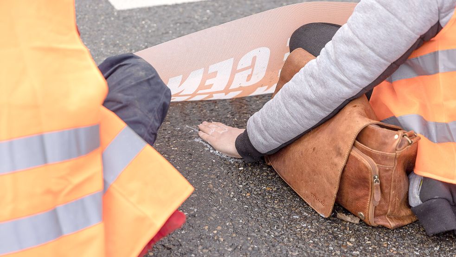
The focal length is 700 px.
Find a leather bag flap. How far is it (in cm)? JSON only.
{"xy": [320, 146], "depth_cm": 135.5}
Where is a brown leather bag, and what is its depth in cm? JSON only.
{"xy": [349, 161], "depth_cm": 130.5}
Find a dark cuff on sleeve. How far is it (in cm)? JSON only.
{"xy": [247, 148], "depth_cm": 149.3}
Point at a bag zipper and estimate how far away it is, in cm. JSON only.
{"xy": [374, 183], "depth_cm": 128.7}
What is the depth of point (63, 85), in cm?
104.5
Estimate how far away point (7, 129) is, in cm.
101.8
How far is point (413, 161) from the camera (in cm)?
130.6
